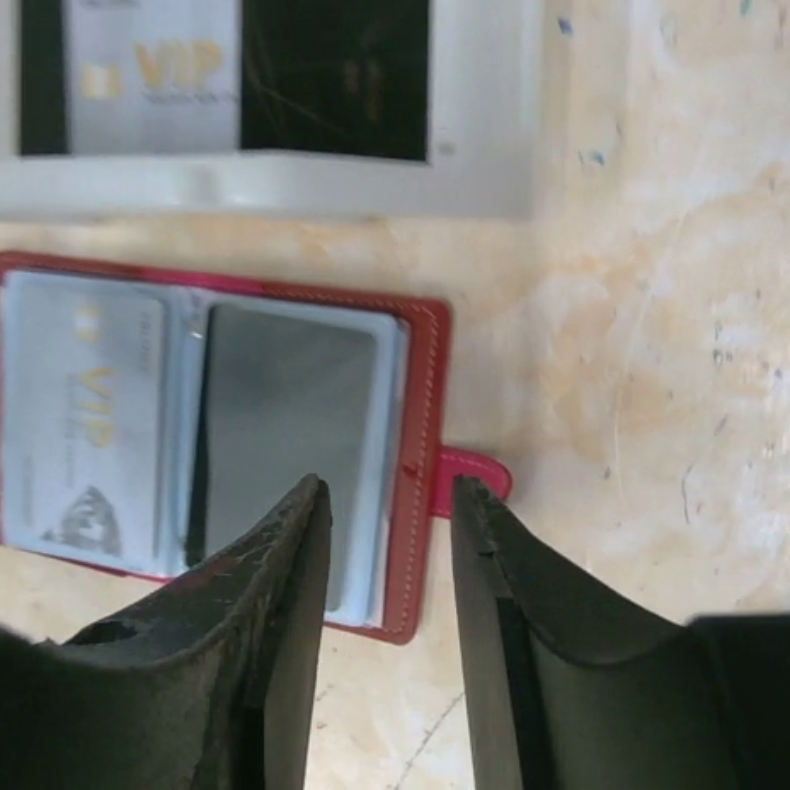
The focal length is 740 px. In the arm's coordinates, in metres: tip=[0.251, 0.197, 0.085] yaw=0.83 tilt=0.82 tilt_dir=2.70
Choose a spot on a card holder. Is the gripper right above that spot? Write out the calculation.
Card holder: at (424, 465)
Spot straight below the gripper: (464, 436)
Error right in the image ≈ -0.011 m
Error up in the image ≈ -0.009 m
Image right, in the arm's axes = (cos(yaw), sin(yaw)) = (cos(0.83), sin(0.83)) = (0.675, 0.738)
Image up, in the arm's axes = (-sin(yaw), cos(yaw)) = (-0.738, 0.675)
Move = error right × image right + error up × image up = -0.011 × (0.675, 0.738) + (-0.009) × (-0.738, 0.675) = (-0.001, -0.014) m
Goal = tip + move = (0.251, 0.197) + (-0.001, -0.014) = (0.250, 0.183) m
Distance to move = √((-0.001)² + (-0.014)²) = 0.014 m
Lined up (within 0.02 m)? 0.014 < 0.02, so yes
